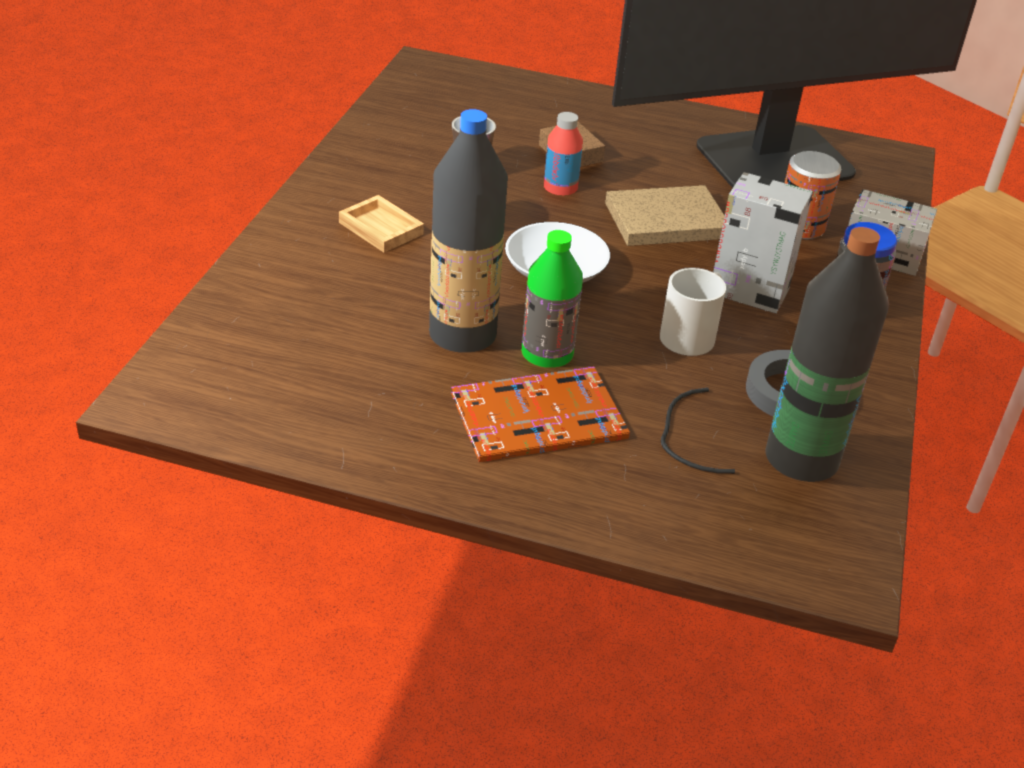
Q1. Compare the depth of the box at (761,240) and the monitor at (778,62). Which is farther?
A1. Farther: the monitor

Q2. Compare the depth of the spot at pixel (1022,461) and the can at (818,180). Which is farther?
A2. Farther: the spot at pixel (1022,461)

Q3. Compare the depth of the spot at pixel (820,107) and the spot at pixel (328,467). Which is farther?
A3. Farther: the spot at pixel (820,107)

